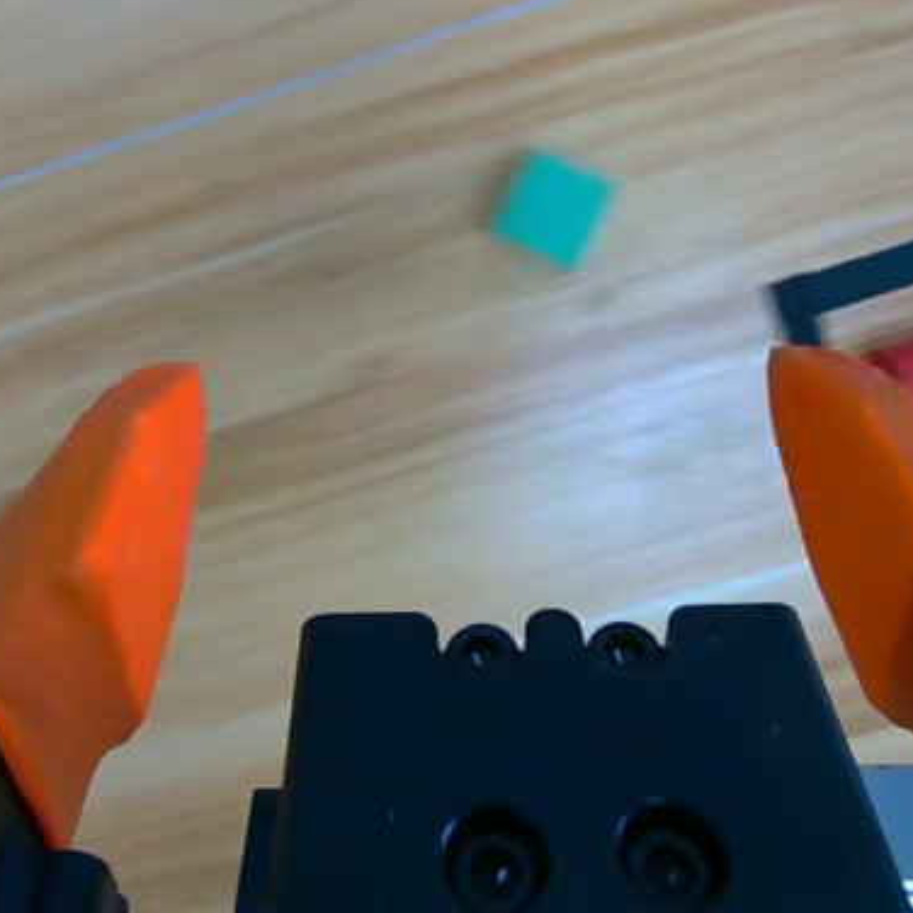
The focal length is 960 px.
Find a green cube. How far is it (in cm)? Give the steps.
Location: (559, 197)
Opposite edges: (534, 253), (574, 165)
Size in pixels = √((574 − 534)² + (253 − 165)²) = 97 px
Actual size ≈ 4.1 cm
Depth = focal length × actual size / size in pixels = 960 × 4.1 / 97 = 40.6 cm
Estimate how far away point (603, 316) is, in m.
0.443
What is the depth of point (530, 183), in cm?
40.0
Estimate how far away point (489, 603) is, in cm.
45.8
